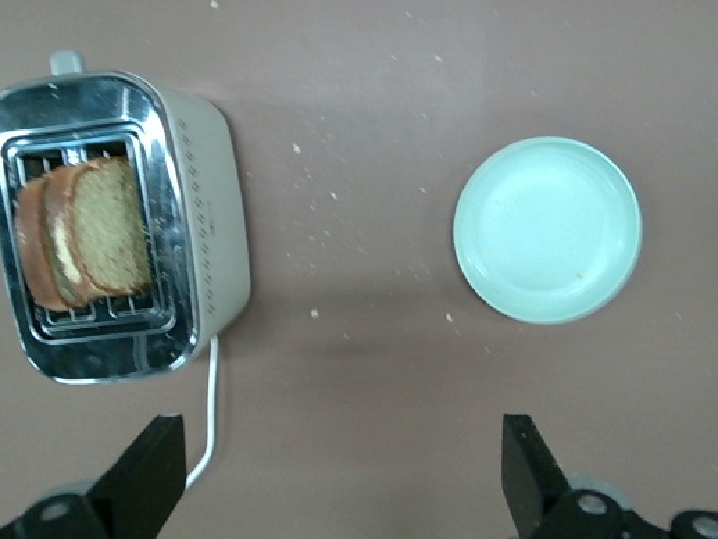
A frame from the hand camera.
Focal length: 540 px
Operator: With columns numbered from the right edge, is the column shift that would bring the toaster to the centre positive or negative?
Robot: Negative
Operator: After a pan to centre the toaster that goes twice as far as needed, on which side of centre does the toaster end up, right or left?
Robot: Right
